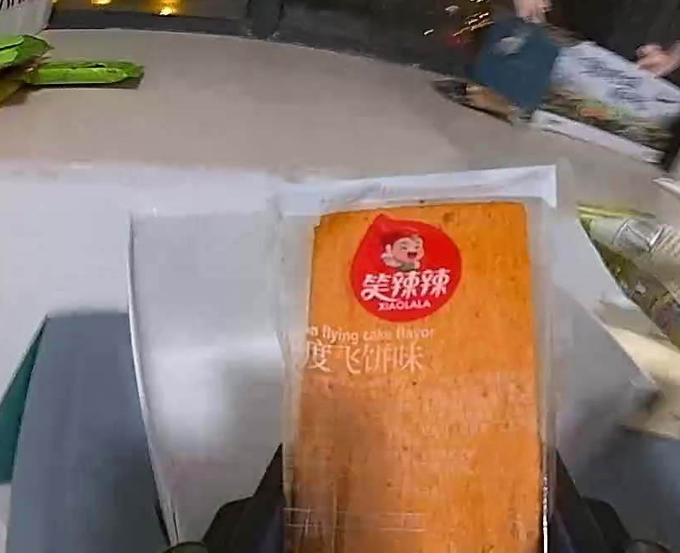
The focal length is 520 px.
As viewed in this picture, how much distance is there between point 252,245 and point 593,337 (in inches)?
9.55

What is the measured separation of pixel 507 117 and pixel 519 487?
2.397ft

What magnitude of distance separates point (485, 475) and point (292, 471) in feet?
0.123

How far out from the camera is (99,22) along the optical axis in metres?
0.713

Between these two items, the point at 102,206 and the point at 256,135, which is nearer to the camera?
the point at 102,206

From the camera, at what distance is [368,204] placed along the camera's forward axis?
0.400 feet

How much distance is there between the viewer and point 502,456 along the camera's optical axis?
8.4cm

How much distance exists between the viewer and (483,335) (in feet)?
0.317

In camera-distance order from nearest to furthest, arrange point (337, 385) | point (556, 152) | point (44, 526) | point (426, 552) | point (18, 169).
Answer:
point (426, 552) → point (337, 385) → point (44, 526) → point (18, 169) → point (556, 152)

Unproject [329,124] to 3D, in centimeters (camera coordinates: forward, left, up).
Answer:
(48.8, 1.3, 14.7)

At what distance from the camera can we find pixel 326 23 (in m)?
0.828

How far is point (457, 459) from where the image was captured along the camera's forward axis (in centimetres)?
8.7

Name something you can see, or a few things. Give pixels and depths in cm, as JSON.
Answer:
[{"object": "white box", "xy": [201, 329], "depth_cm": 37.2}, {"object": "flat orange snack pack", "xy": [419, 455], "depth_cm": 9.0}]

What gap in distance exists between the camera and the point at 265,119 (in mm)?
464

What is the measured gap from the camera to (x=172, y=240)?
1.078 feet

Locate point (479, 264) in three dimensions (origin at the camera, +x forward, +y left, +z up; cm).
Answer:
(10.5, -2.9, 0.3)

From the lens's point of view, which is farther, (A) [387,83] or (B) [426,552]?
(A) [387,83]

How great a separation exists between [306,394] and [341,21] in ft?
2.838
